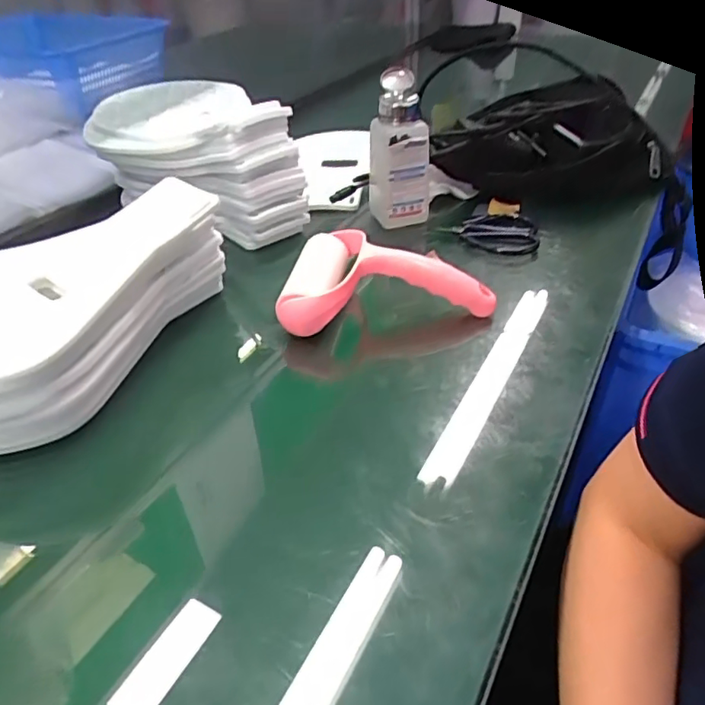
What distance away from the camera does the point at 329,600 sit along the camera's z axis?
1297mm

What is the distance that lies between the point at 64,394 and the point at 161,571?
2.551 feet

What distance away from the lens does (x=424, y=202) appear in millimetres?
603

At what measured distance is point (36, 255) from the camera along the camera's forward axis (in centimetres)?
46.7

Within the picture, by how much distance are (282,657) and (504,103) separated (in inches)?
45.67

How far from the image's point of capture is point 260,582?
1232mm

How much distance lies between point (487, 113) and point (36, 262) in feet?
1.72

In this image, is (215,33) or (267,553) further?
(215,33)

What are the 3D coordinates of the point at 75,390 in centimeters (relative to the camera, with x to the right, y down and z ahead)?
(-18.5, 2.5, 38.2)

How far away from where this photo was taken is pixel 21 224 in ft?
2.21

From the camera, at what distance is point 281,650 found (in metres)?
1.24

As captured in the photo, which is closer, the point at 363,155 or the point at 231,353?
the point at 231,353

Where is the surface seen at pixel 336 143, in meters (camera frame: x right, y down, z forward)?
(-0.025, -0.314, 0.858)

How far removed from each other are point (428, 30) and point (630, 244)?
1.15 m

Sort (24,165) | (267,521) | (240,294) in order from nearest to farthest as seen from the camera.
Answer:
(240,294)
(24,165)
(267,521)

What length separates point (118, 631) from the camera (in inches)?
40.02

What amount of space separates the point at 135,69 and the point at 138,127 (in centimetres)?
48.9

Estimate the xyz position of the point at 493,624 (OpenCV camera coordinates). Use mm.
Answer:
(71, 138, 289)

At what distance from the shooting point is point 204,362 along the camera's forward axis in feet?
1.83

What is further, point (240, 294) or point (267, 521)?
point (267, 521)

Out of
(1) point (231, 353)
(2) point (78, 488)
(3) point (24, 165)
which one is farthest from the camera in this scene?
(3) point (24, 165)

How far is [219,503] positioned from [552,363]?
845mm

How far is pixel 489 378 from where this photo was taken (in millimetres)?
1501
